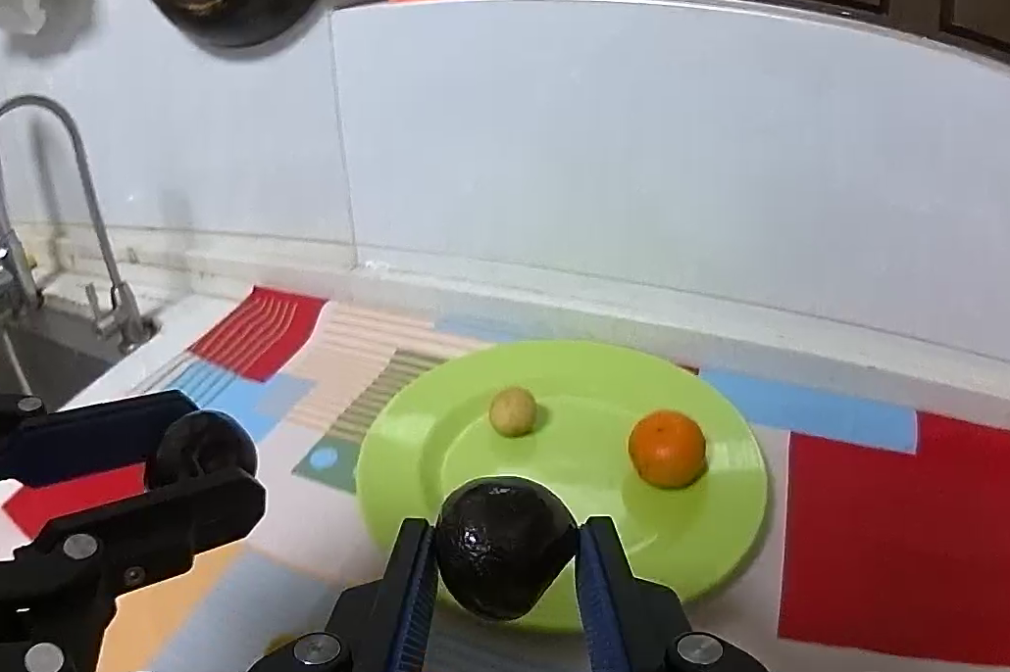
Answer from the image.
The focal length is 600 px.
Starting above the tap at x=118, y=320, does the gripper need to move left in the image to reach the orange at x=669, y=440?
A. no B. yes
A
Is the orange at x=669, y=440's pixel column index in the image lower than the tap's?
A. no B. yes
A
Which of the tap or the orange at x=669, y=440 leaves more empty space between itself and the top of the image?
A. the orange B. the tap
A
